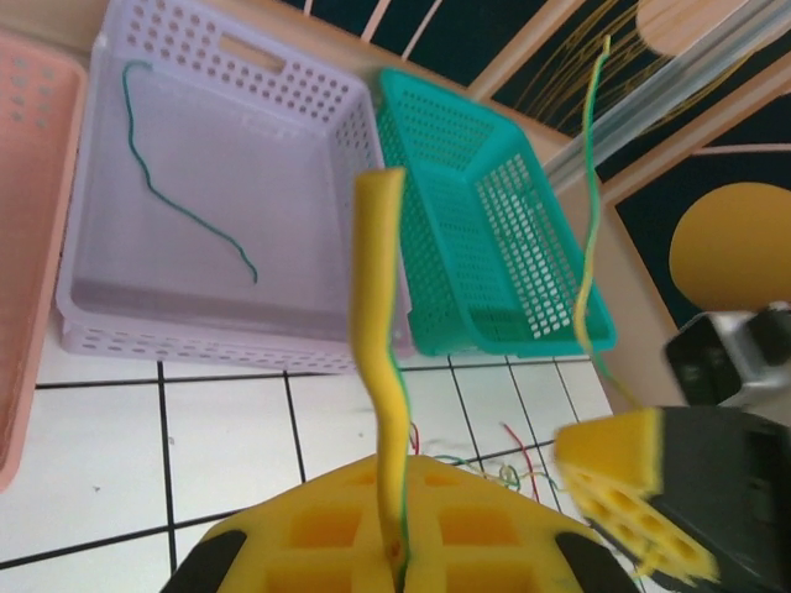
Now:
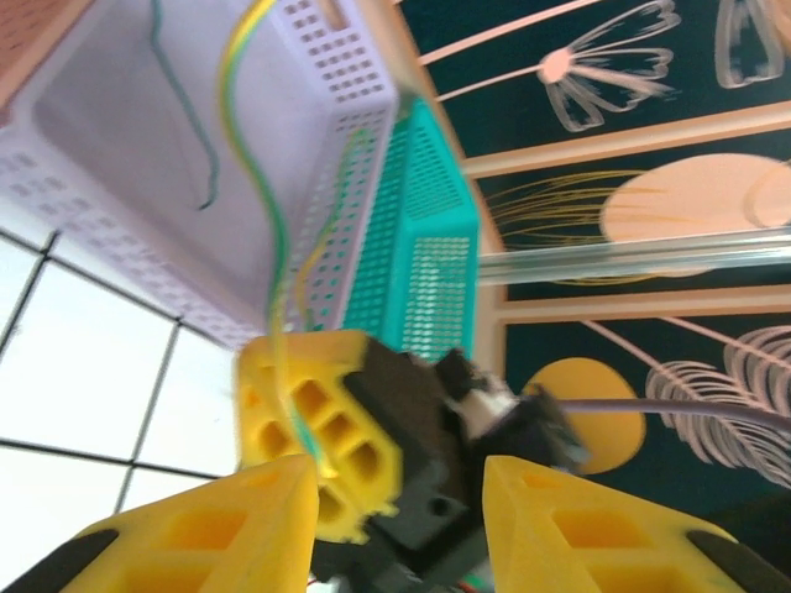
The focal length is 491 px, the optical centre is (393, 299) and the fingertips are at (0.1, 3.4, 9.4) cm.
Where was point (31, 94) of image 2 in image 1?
[65, 284]
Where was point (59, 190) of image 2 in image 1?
[129, 336]
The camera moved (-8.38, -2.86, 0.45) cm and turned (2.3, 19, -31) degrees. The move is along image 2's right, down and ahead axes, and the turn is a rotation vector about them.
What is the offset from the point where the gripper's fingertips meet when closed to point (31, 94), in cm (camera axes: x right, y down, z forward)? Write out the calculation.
In image 1: (65, 284)
Lens distortion: small
Without the rotation = (65, 284) rotated by (-2.3, -19, 31) degrees = (-159, 26)
Shift in x = -159 - 31 = -190 px
Pixels from centre = -159 - 393 = -552 px
Depth = (focal length * move right - pixels from centre * move ahead) / shift = (491 * (-8.38) - (-552) * 0.45) / (-190) = (-4114.58 - (-248.4)) / (-190) = -3866.18 / (-190) = 20.3 cm
Right of the camera ~ -15.2 cm
Down from the camera ~ -8.6 cm
From the fingertips = (right, down, depth) - fingertips = (-15.2, -8.6, 20.3) - (0.1, 3.4, 9.4) = (-15.3, -12.0, 10.9) cm
Would closing now pinch that exact spot? no
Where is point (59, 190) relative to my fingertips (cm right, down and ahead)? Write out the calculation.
In image 1: (129, 336)
Lens distortion: small
Without the rotation = (129, 336) rotated by (-2.3, -19, 31) degrees = (-107, 135)
Shift in x = -107 - 59 = -166 px
Pixels from centre = -107 - 393 = -500 px
Depth = (focal length * move right - pixels from centre * move ahead) / shift = (491 * (-8.38) - (-500) * 0.45) / (-166) = (-4114.58 - (-225)) / (-166) = -3889.58 / (-166) = 23.4 cm
Right of the camera ~ -16.1 cm
Down from the camera ~ -5.2 cm
From the fingertips = (right, down, depth) - fingertips = (-16.1, -5.2, 23.4) - (0.1, 3.4, 9.4) = (-16.2, -8.6, 14.0) cm
Would closing now pinch that exact spot? no
